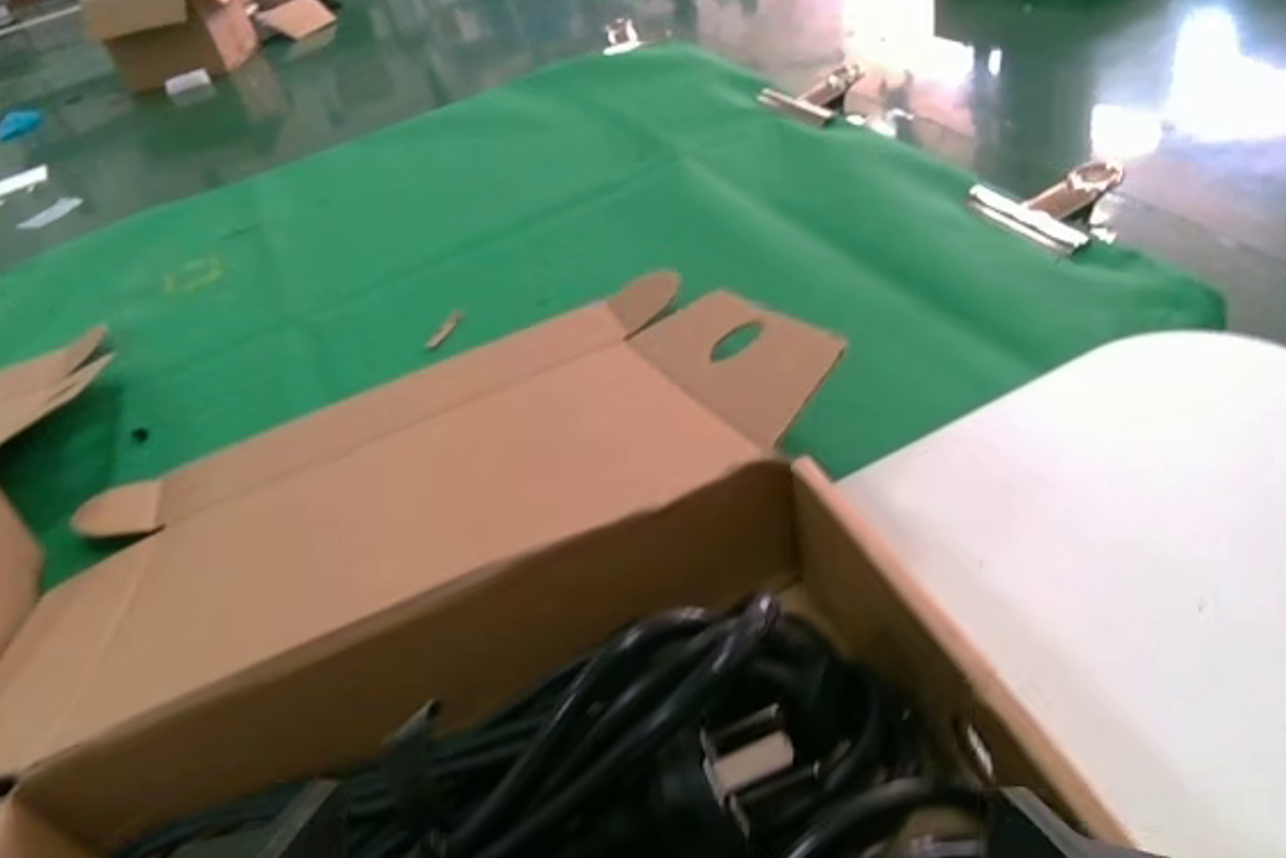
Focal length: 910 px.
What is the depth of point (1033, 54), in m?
2.566
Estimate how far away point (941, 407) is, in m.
0.366
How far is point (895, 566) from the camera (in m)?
0.234
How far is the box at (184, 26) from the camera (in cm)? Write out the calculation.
True span ≈ 59.1 cm
Opposite edges: (109, 49), (244, 8)
Span in pixels = sqrt((244 - 109)^2 + (49 - 8)^2) = 141 px
Distance from the camera = focal length * true span / span in pixels = 910 * 59.1 / 141 = 381.4 cm
